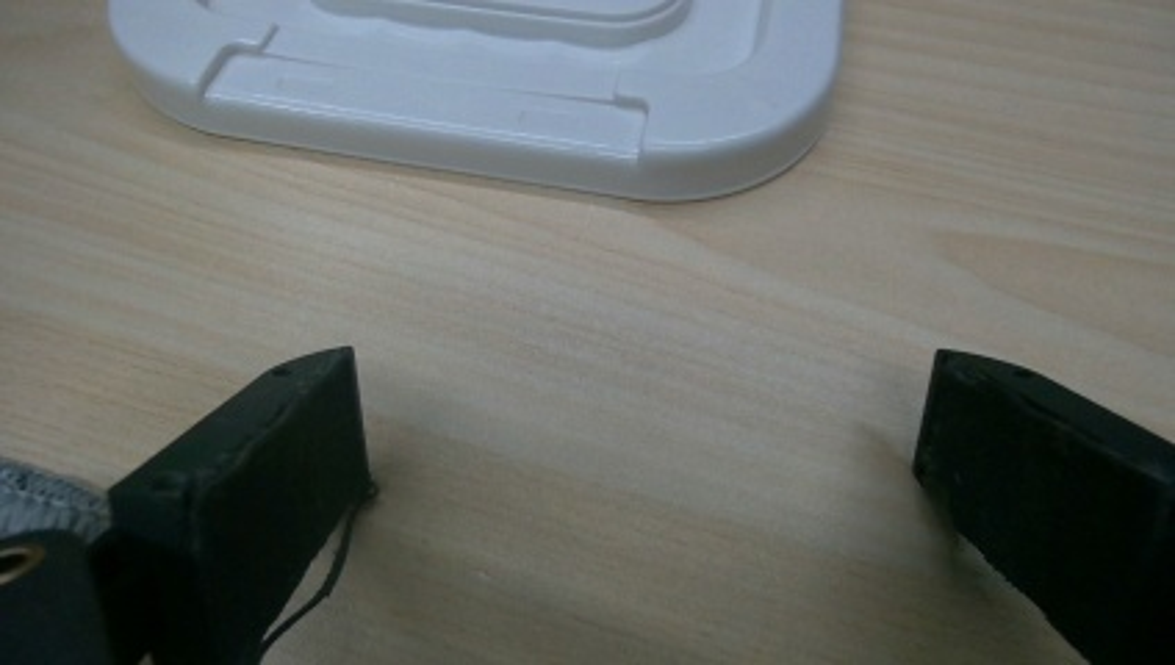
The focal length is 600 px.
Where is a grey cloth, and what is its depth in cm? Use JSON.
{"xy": [42, 489], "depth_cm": 7.0}
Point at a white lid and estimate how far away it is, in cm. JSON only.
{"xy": [555, 112], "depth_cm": 12.4}
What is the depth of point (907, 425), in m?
0.103
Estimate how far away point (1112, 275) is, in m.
0.117
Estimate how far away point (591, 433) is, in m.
0.102
